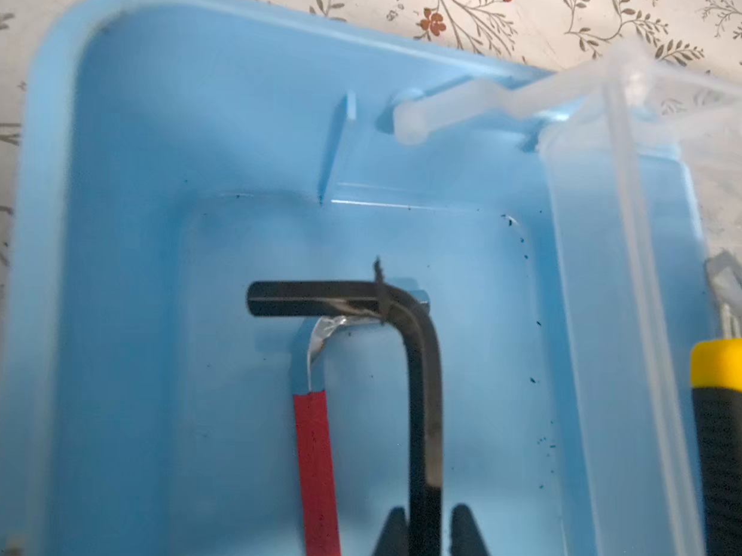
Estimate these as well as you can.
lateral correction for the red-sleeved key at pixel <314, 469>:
left
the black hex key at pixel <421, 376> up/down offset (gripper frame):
0.03 m up
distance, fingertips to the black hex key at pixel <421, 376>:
0.03 m
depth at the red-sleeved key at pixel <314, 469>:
0.13 m
